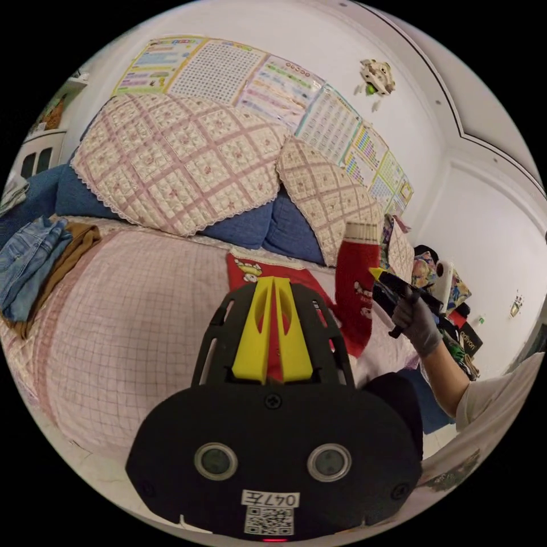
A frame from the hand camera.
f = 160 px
> Please identify which of the spot at (294, 174) and the spot at (184, 286) is nearest the camera.
the spot at (184, 286)
> How far is the spot at (358, 348) from where the picture was taken? Report lengths in cm.
roughly 47.9 centimeters
> distance from camera to the spot at (258, 225)? Report lengths in cm.
roughly 75.6 centimeters
